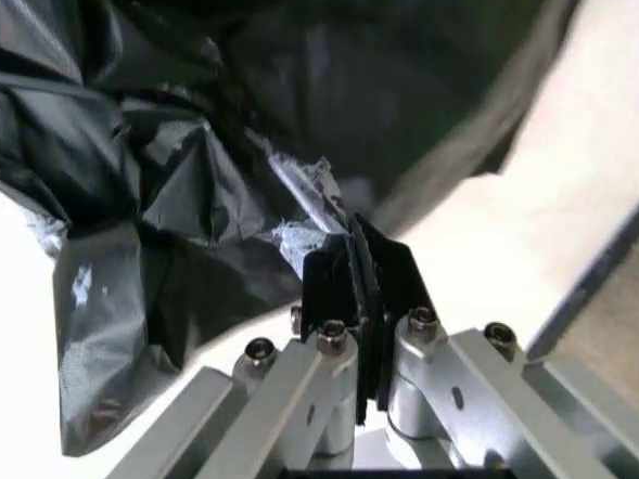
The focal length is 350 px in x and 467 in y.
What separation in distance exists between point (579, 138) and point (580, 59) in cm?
8.8

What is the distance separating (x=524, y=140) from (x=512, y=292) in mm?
252

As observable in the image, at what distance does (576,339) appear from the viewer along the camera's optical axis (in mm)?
628

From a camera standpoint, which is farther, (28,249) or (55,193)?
(28,249)

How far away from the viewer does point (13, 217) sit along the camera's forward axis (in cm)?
24.0

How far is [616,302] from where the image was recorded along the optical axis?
22.16 inches

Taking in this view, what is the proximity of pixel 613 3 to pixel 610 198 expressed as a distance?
0.831 feet

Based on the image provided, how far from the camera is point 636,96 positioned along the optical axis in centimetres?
36.4

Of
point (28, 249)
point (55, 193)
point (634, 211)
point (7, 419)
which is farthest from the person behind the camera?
point (634, 211)

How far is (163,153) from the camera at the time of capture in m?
0.181

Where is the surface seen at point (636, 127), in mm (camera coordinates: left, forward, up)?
(-353, 395, 94)

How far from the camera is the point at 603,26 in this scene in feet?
0.984

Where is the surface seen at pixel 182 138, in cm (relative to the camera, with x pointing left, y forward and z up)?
(7.2, 18.2, 4.0)

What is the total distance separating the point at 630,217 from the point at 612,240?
0.036 meters

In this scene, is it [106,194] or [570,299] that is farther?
[570,299]

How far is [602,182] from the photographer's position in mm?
441

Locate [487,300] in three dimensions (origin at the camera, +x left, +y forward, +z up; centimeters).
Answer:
(-25.4, 53.7, -7.0)

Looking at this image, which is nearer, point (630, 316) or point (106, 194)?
point (106, 194)

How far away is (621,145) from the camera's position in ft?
1.337

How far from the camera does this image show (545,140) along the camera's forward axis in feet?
1.193

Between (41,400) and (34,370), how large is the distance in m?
0.046

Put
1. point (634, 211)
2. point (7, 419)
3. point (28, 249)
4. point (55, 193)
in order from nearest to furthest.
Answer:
point (55, 193), point (28, 249), point (7, 419), point (634, 211)

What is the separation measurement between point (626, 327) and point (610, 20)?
42.1cm
